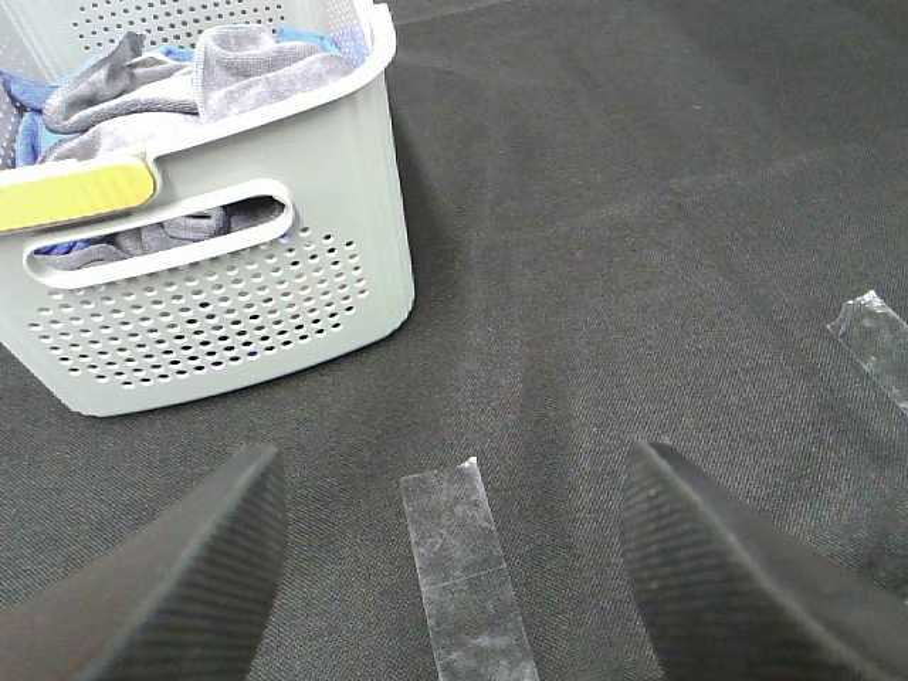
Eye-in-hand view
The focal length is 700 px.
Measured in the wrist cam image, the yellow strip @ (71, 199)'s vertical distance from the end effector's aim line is one centimetre up.
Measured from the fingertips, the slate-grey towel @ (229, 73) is thirty-nine centimetres away.
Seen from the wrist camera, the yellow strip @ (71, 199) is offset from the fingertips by sixteen centimetres left.
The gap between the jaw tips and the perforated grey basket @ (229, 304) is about twenty-eight centimetres.
